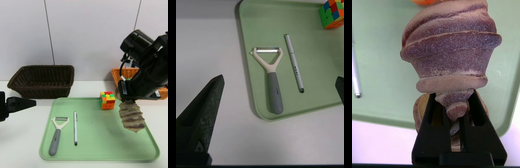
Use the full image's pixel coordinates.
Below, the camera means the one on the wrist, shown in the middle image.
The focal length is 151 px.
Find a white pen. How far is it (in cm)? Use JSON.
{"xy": [294, 62], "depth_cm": 33.9}
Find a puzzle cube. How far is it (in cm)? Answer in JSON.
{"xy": [336, 12], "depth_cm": 34.9}
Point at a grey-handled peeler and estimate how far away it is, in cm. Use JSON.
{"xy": [270, 74], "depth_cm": 30.7}
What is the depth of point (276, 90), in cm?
29.8
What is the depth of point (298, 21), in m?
0.37
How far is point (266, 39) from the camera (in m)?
0.34
